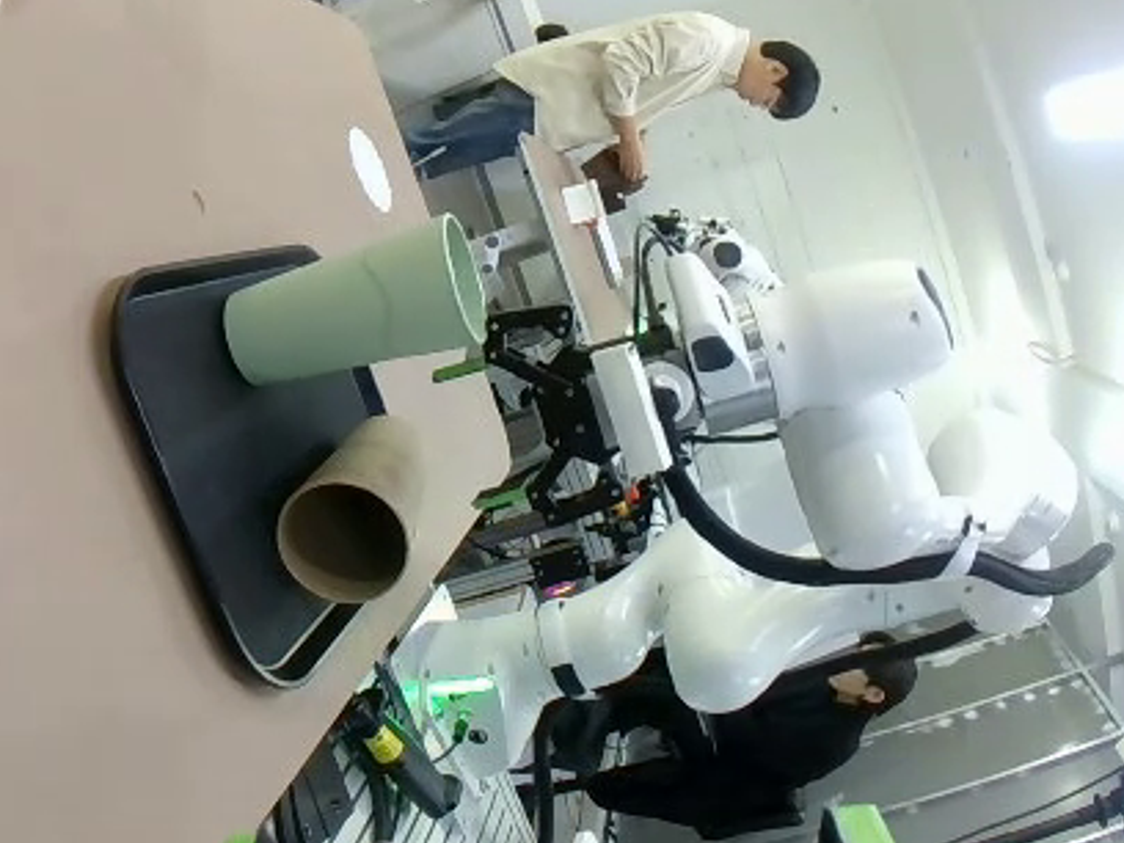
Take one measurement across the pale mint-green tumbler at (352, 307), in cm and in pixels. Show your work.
Real span ≈ 7.0 cm
Edge pixels: (336, 258), (371, 362)
Span in the image = sqrt((371 - 336)^2 + (362 - 258)^2) = 110 px
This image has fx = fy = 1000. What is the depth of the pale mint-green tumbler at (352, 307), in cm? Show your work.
Depth = focal length * real span / span in the image = 1000 * 7.0 / 110 = 63.6 cm
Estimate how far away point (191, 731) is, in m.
0.491
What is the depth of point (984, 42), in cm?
340.8
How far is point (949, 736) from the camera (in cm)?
420.8
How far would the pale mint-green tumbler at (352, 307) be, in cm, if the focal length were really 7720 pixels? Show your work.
Depth = focal length * real span / span in the image = 7720 * 7.0 / 110 = 491.3 cm
